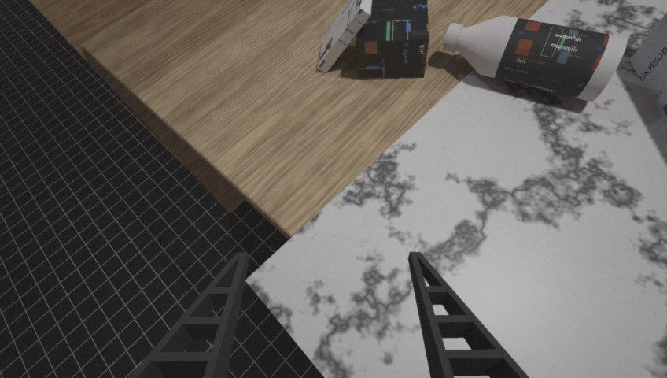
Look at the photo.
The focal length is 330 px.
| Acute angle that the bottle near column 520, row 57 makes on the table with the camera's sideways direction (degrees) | 29 deg |
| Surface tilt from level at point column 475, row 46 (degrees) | 65 deg |
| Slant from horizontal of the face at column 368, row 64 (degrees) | 90 deg |
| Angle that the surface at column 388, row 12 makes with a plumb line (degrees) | 90 deg |
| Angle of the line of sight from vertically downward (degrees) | 30 deg |
